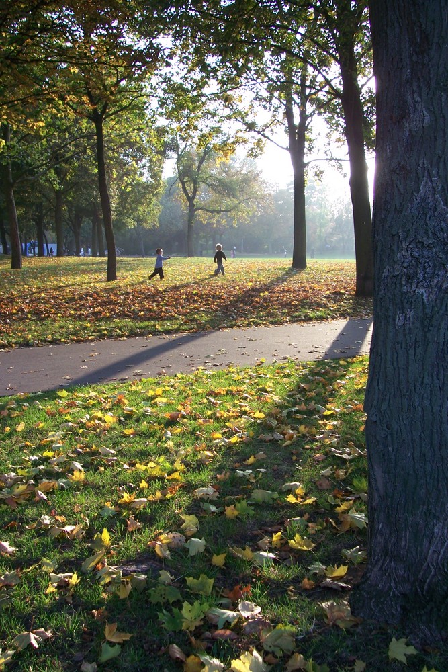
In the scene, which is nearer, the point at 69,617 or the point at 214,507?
the point at 69,617

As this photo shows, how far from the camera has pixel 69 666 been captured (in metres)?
2.34

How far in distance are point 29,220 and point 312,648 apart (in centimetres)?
5150

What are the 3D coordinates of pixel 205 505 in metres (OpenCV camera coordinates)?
(-0.13, 1.21, 3.68)

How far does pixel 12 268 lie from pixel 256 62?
14958mm

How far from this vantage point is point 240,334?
35.1 feet

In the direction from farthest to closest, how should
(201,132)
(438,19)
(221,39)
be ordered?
(201,132), (221,39), (438,19)

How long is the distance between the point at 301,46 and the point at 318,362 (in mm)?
11022

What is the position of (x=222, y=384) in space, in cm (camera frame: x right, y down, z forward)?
(-2, 64, 685)

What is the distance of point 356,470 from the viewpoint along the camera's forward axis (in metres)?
4.20

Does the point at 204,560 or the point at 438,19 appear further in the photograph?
the point at 204,560

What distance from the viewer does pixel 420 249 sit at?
2.39m

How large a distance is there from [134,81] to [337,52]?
754 centimetres

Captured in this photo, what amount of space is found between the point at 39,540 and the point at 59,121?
22.6 meters

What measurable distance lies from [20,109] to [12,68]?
2706mm

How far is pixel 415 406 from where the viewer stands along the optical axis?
2461mm

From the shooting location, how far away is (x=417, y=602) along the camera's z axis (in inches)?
97.0

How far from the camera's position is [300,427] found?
505 cm

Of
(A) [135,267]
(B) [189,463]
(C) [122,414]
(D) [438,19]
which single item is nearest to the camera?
(D) [438,19]

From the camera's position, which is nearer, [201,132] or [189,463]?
[189,463]

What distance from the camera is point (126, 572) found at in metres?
2.99

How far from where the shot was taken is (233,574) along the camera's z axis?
2.98 m

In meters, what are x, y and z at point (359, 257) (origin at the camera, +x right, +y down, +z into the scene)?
(3.98, -2.31, 15.15)
